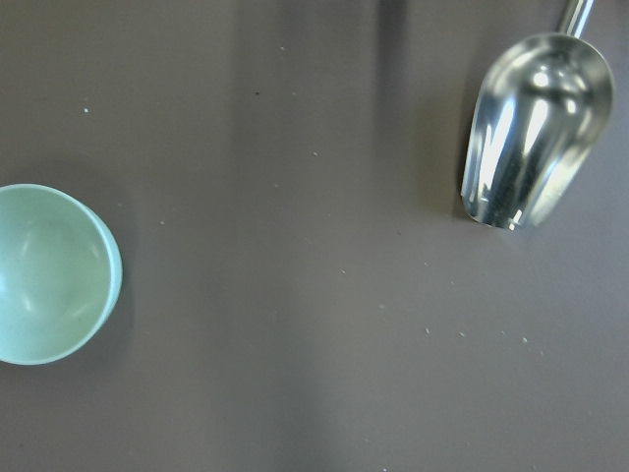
1. I'd like the distance from the camera to the point at (x=447, y=210).
Maybe 38.1 centimeters.
2. Need depth of the point at (x=455, y=316) from the camera.
Depth: 38.1 centimeters.
3. Could you check if the point at (x=33, y=23) is closer to the camera than 67 centimeters? (yes/no)
yes
